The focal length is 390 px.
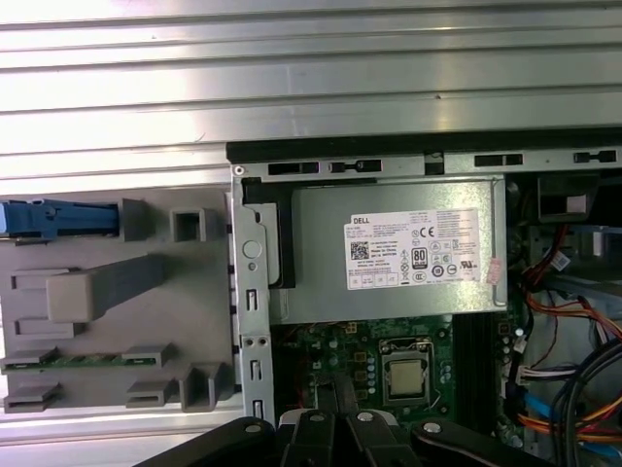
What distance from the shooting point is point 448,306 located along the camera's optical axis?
0.725 feet

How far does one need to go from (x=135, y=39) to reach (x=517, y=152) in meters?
0.349

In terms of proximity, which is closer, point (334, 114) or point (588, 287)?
point (588, 287)

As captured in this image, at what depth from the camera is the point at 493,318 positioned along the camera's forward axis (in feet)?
1.186

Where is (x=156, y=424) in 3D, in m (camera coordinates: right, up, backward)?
(-0.154, -0.186, -0.380)

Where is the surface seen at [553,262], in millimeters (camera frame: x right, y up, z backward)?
(208, -20, -328)

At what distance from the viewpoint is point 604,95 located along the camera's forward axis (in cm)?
37.6

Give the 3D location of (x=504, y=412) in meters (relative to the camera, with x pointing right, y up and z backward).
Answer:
(0.187, -0.167, -0.367)

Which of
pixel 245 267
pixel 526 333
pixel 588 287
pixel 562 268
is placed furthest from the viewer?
pixel 526 333

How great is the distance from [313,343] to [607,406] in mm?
246

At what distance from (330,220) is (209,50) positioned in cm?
24.9

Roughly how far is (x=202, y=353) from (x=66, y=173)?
21.7 centimetres

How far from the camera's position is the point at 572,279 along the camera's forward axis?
32.5 centimetres

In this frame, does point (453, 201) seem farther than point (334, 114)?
No

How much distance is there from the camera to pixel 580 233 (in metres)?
0.367

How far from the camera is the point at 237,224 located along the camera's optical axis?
20.1cm

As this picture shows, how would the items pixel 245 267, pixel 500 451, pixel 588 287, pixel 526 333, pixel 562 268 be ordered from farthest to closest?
1. pixel 526 333
2. pixel 562 268
3. pixel 588 287
4. pixel 245 267
5. pixel 500 451

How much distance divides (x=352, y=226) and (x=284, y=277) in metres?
0.048

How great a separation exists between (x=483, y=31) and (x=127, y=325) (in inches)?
17.59

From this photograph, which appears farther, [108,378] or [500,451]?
[108,378]

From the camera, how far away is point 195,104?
0.366 m

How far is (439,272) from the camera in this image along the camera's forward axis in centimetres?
22.0

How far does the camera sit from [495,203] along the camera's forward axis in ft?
0.716
